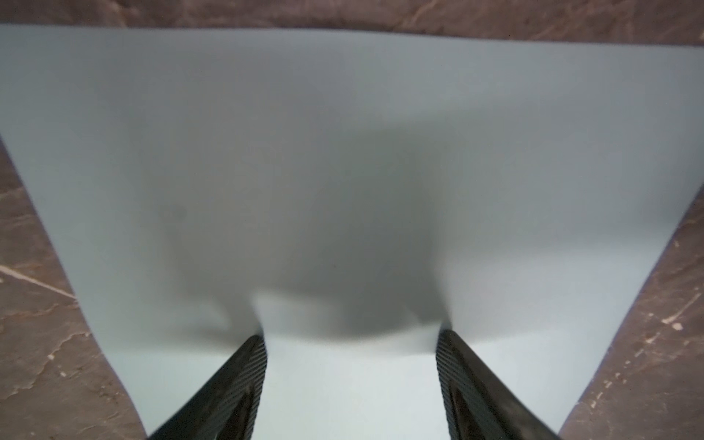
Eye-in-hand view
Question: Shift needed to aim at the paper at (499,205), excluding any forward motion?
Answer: Right by 4.2 centimetres / up by 5.8 centimetres.

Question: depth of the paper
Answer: 6.9 centimetres.

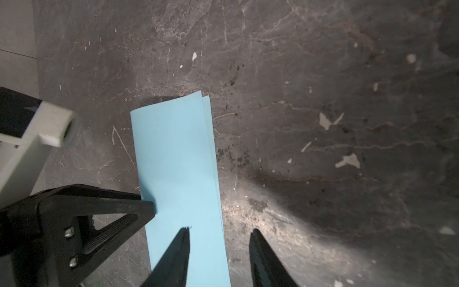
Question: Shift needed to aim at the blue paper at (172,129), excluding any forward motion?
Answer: Left by 4.4 centimetres / up by 2.8 centimetres.

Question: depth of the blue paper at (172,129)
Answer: 15.8 centimetres.

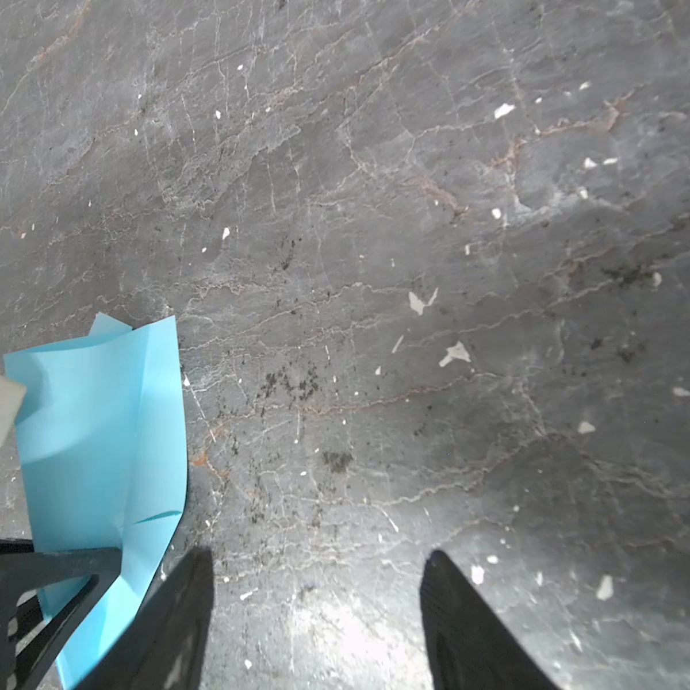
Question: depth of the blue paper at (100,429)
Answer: 21.0 centimetres.

